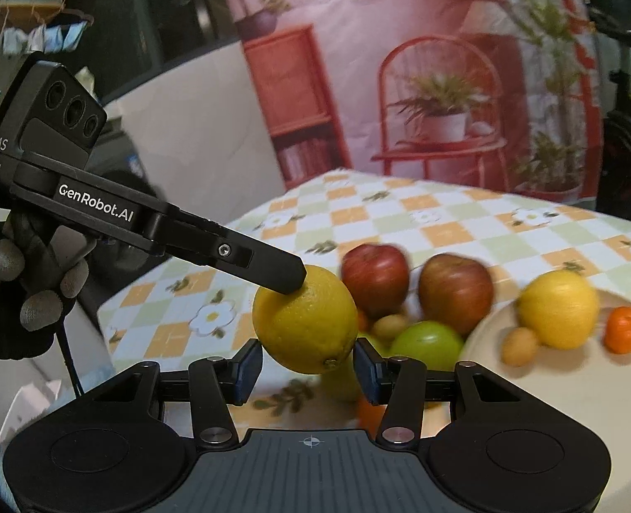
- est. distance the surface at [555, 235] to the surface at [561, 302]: 204 mm
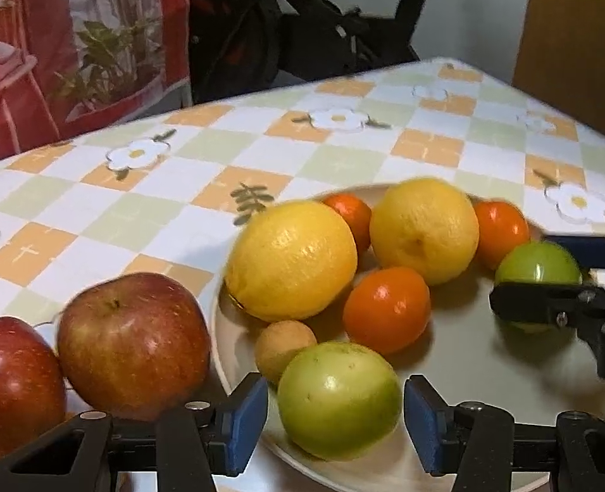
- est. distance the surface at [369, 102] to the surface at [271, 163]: 151 mm
